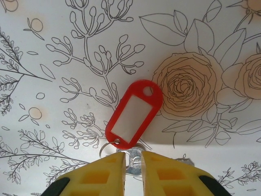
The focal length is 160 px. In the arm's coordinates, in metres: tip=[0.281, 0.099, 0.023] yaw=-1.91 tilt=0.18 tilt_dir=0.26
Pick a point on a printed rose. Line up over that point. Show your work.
Printed rose: pixel (185, 88)
Going straight down, the gripper lands at: (135, 147)
Error right in the image ≈ 0.030 m
Error up in the image ≈ 0.039 m
Image right, in the arm's axes = (cos(yaw), sin(yaw)) = (cos(-1.91), sin(-1.91)) = (-0.333, -0.943)
Image up, in the arm's axes = (-sin(yaw), cos(yaw)) = (0.943, -0.333)
Move = error right · image right + error up · image up = 0.030 · (-0.333, -0.943) + 0.039 · (0.943, -0.333) = (0.027, -0.041) m
Target = tip + move = (0.281, 0.099) + (0.027, -0.041) = (0.308, 0.058) m
Length of the move = √(0.027² + (-0.041)²) = 0.049 m
Lined up before moving (within 0.02 m)? 0.049 ≥ 0.02, so no
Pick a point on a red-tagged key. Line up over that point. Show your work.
Red-tagged key: pixel (131, 162)
Going straight down, the gripper lands at: (135, 147)
Error right in the image ≈ -0.003 m
Error up in the image ≈ -0.015 m
Image right, in the arm's axes = (cos(yaw), sin(yaw)) = (cos(-1.91), sin(-1.91)) = (-0.333, -0.943)
Image up, in the arm's axes = (-sin(yaw), cos(yaw)) = (0.943, -0.333)
Move = error right · image right + error up · image up = -0.003 · (-0.333, -0.943) + (-0.015) · (0.943, -0.333) = (-0.013, 0.008) m
Target = tip + move = (0.281, 0.099) + (-0.013, 0.008) = (0.268, 0.107) m
Length of the move = √((-0.013)² + 0.008²) = 0.015 m
Lined up before moving (within 0.02 m)? 0.015 < 0.02, so yes
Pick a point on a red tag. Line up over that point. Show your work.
Red tag: pixel (132, 114)
Going straight down, the gripper lands at: (135, 147)
Error right in the image ≈ -0.002 m
Error up in the image ≈ 0.023 m
Image right, in the arm's axes = (cos(yaw), sin(yaw)) = (cos(-1.91), sin(-1.91)) = (-0.333, -0.943)
Image up, in the arm's axes = (-sin(yaw), cos(yaw)) = (0.943, -0.333)
Move = error right · image right + error up · image up = -0.002 · (-0.333, -0.943) + 0.023 · (0.943, -0.333) = (0.022, -0.006) m
Target = tip + move = (0.281, 0.099) + (0.022, -0.006) = (0.303, 0.093) m
Length of the move = √(0.022² + (-0.006)²) = 0.023 m
Lined up before moving (within 0.02 m)? 0.023 ≥ 0.02, so no
